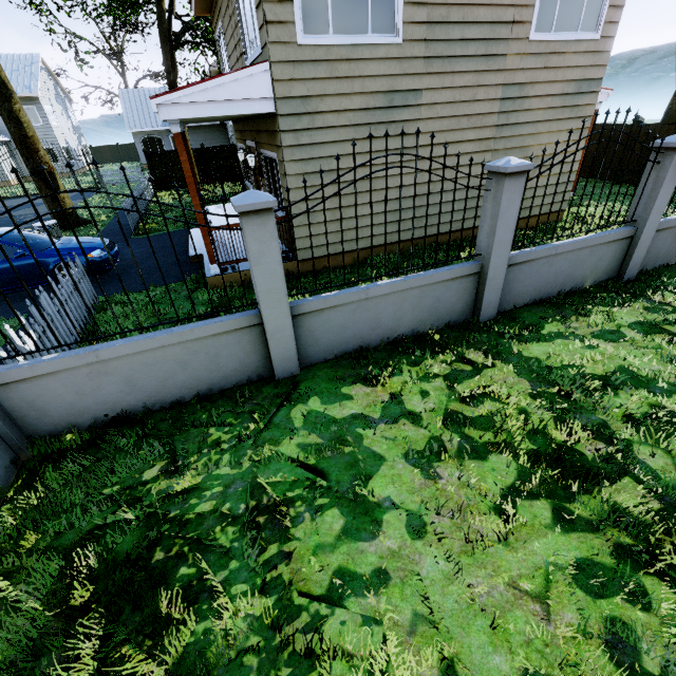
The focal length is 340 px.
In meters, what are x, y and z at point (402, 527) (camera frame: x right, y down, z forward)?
(0.56, 1.62, 2.89)

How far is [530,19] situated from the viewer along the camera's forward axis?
6.87 meters

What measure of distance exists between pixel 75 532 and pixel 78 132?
48262mm

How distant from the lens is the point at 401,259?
8219 mm

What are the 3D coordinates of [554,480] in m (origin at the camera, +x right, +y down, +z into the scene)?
(2.02, 1.33, 3.16)

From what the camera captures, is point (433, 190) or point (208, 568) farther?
point (433, 190)

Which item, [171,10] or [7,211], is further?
[171,10]

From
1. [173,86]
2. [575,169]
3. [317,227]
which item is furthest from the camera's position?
[173,86]

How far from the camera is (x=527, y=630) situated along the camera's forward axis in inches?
88.4

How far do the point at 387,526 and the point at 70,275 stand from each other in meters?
3.84

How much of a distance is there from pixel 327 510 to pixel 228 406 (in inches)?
77.0

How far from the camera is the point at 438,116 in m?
7.19

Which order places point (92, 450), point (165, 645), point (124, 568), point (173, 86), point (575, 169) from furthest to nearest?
point (173, 86) → point (575, 169) → point (92, 450) → point (124, 568) → point (165, 645)

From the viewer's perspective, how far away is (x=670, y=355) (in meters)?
4.48

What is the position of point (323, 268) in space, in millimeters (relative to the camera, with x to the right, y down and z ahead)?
(-337, -1637, 7996)

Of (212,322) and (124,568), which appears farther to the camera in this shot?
(212,322)

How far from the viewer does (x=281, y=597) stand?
2.56 m

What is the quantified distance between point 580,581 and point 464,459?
1.19 metres

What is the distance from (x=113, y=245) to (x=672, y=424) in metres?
11.6

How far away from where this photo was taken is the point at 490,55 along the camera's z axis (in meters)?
6.95

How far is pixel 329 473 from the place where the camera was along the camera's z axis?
133 inches

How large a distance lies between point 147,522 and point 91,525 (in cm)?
52

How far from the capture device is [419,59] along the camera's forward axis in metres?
6.53
